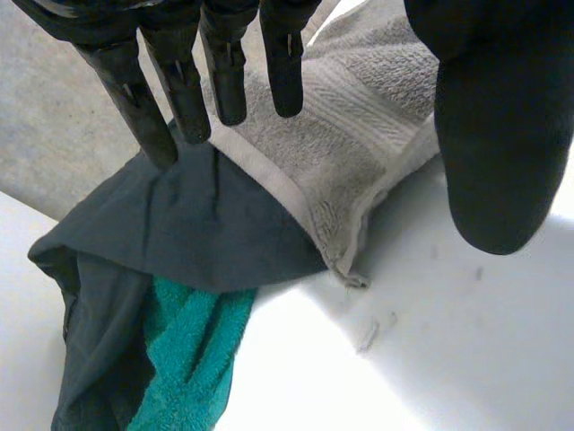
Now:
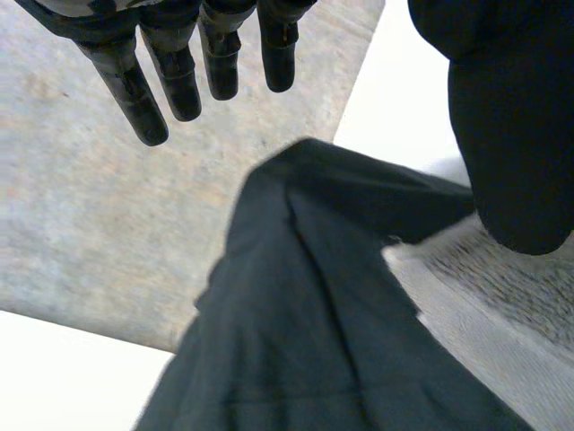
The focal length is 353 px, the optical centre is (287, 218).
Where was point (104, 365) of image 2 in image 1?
[14, 223]
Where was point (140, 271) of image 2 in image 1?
[68, 156]
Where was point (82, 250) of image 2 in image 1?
[18, 119]
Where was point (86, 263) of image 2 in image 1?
[19, 133]
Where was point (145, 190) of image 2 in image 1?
[93, 88]
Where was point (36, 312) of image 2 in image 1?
out of view
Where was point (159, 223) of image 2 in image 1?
[98, 120]
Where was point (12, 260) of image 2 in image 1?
out of view
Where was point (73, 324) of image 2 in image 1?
out of view
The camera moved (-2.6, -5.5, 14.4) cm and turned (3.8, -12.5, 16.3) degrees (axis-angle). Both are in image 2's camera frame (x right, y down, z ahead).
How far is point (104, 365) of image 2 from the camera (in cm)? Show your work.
In image 1: (14, 223)
Lens distortion: small
Corrected for the turn = (14, 223) rotated by (-3.8, 12.5, -16.3) degrees = (132, 302)
Shift in y = 302 - 365 = -63 px
Pixels from centre = 302 - 218 = 84 px
Depth = (focal length * move down - pixels from centre * move ahead) / shift = (353 * (-5.5) - 84 * 14.4) / (-63) = (-1941.5 - 1209.6) / (-63) = -3151.1 / (-63) = 50.0 cm
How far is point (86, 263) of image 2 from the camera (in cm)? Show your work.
In image 1: (19, 133)
Lens distortion: small
Corrected for the turn = (19, 133) rotated by (-3.8, 12.5, -16.3) degrees = (117, 224)
Shift in y = 224 - 263 = -39 px
Pixels from centre = 224 - 218 = 6 px
Depth = (focal length * move down - pixels from centre * move ahead) / shift = (353 * (-5.5) - 6 * 14.4) / (-39) = (-1941.5 - 86.4) / (-39) = -2027.9 / (-39) = 52.0 cm
